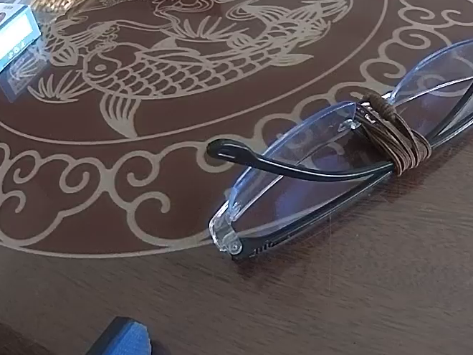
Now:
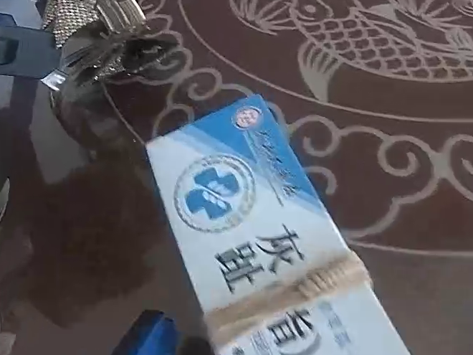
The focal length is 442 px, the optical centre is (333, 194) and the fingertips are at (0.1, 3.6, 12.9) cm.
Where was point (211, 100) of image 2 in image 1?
[36, 177]
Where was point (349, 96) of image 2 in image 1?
[155, 125]
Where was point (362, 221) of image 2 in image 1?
[204, 222]
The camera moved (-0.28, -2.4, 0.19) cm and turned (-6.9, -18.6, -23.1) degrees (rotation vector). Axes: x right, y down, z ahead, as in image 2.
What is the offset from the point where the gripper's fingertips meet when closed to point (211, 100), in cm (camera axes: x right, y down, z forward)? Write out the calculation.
Match in image 1: (36, 177)
Lens distortion: too large to triangulate
Estimated depth ≈ 17.1 cm
Right of the camera ≈ -4.9 cm
Down from the camera ≈ -3.8 cm
From the fingertips = (right, down, depth) - fingertips = (-4.9, -3.8, 17.1) - (0.1, 3.6, 12.9) = (-5.0, -7.4, 4.2) cm
If I closed now, would that point be between the fingertips? no
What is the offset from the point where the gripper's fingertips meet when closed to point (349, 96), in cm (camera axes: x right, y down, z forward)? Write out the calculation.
Match in image 1: (155, 125)
Lens distortion: too large to triangulate
Estimated depth ≈ 16.8 cm
Right of the camera = (x - centre x) × depth / focal length = (349 - 333) × 16.8 / 442 = 0.6 cm
Down from the camera = (y - centre y) × depth / focal length = (96 - 194) × 16.8 / 442 = -3.7 cm
From the fingertips = (right, down, depth) - fingertips = (0.6, -3.7, 16.8) - (0.1, 3.6, 12.9) = (0.5, -7.3, 3.9) cm
If I closed now, would that point be between the fingertips? no
